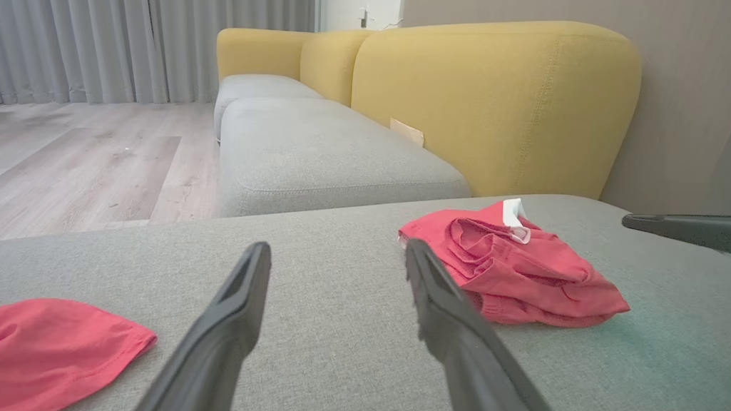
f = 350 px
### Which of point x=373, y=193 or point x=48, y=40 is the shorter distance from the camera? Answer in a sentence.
Comparing how far point x=373, y=193 and point x=48, y=40 are from the camera, the nearer is point x=373, y=193.

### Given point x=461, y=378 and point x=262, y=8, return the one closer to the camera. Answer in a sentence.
Comparing point x=461, y=378 with point x=262, y=8, the nearer to the camera is point x=461, y=378.

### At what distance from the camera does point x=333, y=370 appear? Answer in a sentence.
From the lens, point x=333, y=370 is about 0.25 metres away.

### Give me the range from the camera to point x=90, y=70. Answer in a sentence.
Measured from the camera, point x=90, y=70 is 3.00 metres away.

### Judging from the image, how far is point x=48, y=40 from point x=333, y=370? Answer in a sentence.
Taking depth into account, point x=48, y=40 and point x=333, y=370 are 4.10 metres apart.

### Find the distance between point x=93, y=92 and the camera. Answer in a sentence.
Judging by eye, point x=93, y=92 is 3.07 metres from the camera.

